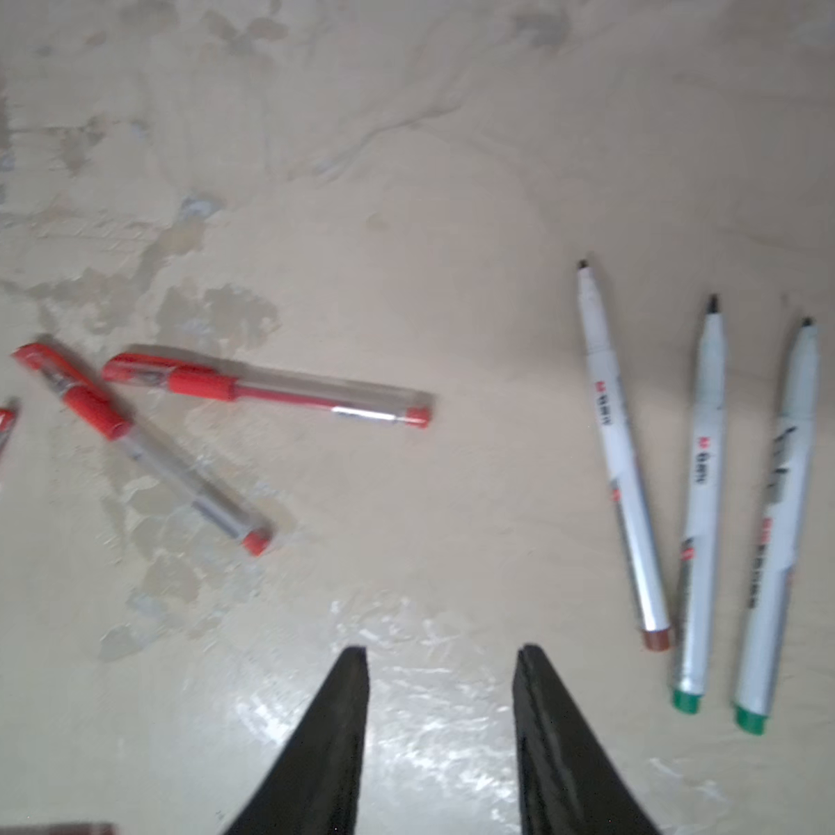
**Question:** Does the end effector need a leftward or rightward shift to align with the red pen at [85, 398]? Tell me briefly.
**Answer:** I'm going with left.

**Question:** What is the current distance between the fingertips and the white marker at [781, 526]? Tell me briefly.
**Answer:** My estimate: 13.1 cm.

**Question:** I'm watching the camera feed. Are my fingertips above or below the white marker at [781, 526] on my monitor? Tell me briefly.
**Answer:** In the image, the fingertips are below the white marker at [781, 526].

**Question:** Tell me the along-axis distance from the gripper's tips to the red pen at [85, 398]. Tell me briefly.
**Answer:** 13.0 cm from the fingertips.

